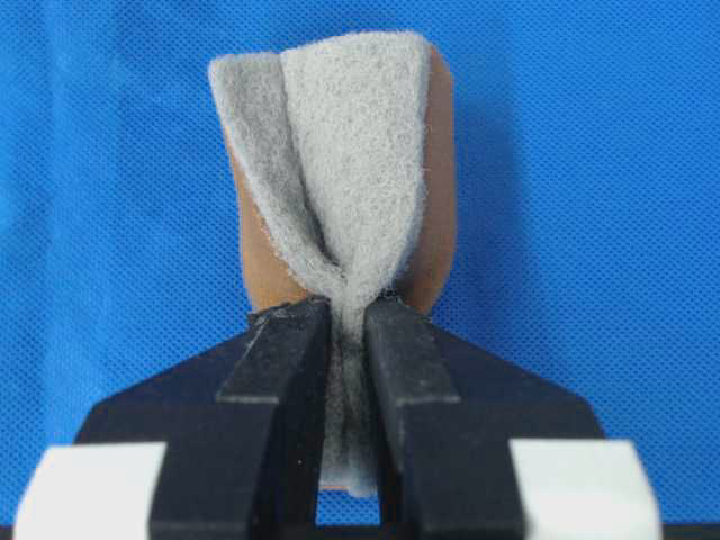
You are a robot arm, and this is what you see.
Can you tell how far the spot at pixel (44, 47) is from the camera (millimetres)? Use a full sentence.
The range from the camera to the spot at pixel (44, 47) is 190 mm.
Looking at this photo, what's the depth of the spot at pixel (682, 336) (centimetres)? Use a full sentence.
Relative to the camera, the spot at pixel (682, 336) sits at a depth of 17.5 cm.
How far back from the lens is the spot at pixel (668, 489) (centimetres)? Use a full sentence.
The range from the camera to the spot at pixel (668, 489) is 16.7 cm.
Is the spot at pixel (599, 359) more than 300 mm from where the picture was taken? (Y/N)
N
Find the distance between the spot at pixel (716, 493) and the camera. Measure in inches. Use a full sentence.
Seen from the camera, the spot at pixel (716, 493) lies at a depth of 6.6 in.
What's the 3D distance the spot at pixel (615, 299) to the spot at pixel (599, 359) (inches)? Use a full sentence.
The direct distance between the spot at pixel (615, 299) and the spot at pixel (599, 359) works out to 0.6 in.
